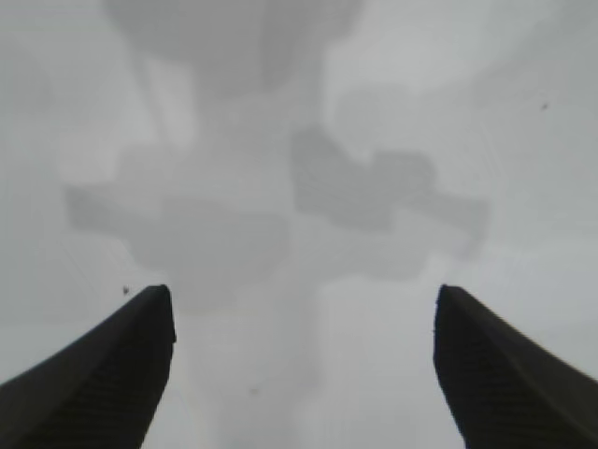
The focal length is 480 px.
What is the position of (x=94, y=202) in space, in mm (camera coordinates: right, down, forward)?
(-89, -4, 206)

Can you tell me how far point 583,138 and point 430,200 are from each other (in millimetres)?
62

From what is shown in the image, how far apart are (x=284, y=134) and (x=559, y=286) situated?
0.135 metres

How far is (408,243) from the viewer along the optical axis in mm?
206

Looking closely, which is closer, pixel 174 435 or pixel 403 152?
pixel 403 152

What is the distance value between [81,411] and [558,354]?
211mm

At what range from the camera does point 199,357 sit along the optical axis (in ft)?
0.758

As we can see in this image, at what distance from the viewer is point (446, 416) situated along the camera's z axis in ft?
0.776

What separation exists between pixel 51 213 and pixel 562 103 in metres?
0.211

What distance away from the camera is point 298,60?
18.2 cm

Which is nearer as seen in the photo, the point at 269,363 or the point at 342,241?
the point at 342,241

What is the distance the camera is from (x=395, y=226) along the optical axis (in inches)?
8.01

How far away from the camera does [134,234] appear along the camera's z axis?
21.0 cm

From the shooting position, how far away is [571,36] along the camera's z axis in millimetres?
175

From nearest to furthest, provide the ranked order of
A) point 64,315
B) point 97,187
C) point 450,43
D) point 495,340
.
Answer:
point 495,340 → point 450,43 → point 97,187 → point 64,315

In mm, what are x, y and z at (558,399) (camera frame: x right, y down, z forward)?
(37, 28, 72)

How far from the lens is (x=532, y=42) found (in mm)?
177

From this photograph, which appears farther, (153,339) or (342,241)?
(342,241)

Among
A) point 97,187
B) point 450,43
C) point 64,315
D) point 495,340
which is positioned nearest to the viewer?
point 495,340

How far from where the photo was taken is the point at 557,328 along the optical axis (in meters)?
0.217

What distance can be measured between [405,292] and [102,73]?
0.154 metres

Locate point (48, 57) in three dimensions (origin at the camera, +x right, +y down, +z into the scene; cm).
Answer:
(-9.8, -5.9, 18.6)
